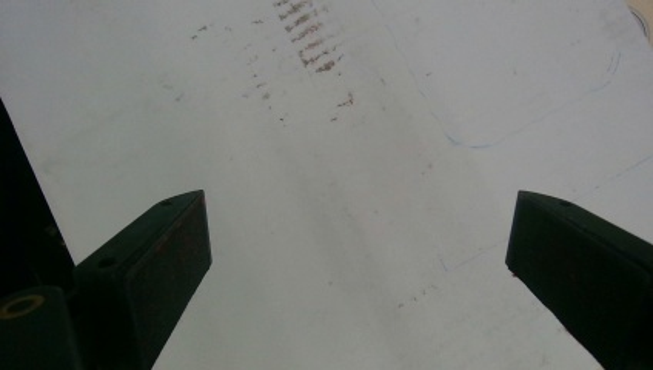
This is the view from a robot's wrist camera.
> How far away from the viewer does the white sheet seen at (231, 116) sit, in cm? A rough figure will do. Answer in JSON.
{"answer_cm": 27}
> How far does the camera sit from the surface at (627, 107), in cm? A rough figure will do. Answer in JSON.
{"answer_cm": 28}
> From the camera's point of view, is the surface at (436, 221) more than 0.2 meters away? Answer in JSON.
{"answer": true}
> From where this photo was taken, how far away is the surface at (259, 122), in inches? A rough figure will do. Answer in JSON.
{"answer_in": 10}
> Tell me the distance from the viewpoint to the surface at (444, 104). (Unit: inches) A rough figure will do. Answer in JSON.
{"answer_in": 11}
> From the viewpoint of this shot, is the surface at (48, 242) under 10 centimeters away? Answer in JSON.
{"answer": false}
